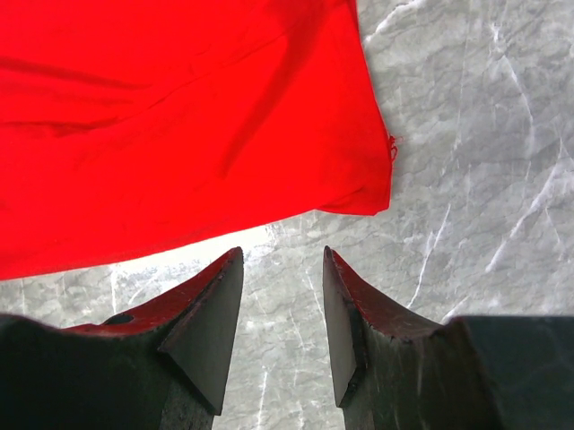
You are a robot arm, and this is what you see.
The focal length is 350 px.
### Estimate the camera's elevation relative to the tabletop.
Approx. 23.6 centimetres

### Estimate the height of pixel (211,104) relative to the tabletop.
Approx. 0.0 centimetres

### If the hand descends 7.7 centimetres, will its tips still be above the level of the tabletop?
Yes

